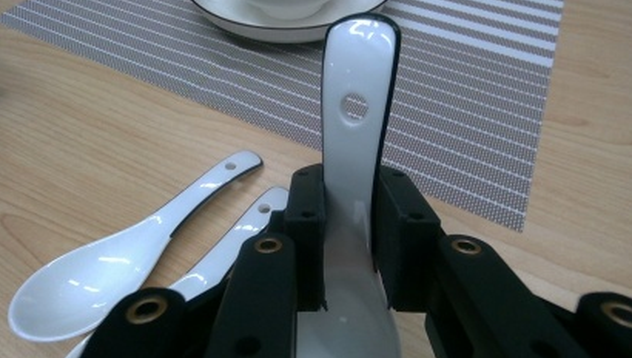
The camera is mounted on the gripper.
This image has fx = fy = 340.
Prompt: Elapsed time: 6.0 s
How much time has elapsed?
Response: 6.0 s

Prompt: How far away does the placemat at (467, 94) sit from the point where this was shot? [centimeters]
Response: about 24.1cm

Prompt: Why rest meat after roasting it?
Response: To help it keep its juices.

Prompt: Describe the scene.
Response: A black two-fingered gripper holds a white spoon with a dark edge and a hole in its handle. Two similar spoons lie on a wood-grain table to the left. Behind them, white dishware with a dark rim sits on a striped mat.

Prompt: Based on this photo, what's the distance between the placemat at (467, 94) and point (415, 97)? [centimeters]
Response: about 3.8cm

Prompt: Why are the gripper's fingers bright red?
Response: They aren't red; they're black.

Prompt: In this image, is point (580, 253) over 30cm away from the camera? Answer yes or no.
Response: no

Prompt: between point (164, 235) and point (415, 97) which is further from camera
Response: point (415, 97)

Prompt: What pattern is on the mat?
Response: Stripes

